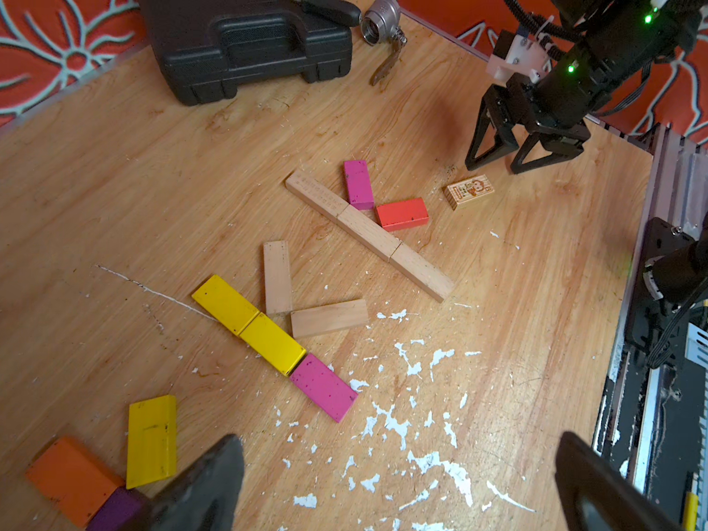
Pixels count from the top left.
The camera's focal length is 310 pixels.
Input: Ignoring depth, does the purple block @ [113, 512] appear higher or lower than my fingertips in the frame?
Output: lower
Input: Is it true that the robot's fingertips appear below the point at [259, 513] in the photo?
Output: no
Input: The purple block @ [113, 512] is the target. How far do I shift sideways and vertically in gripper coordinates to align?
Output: left: 21.5 centimeters and down: 17.0 centimeters
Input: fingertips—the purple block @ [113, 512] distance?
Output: 28.4 centimeters
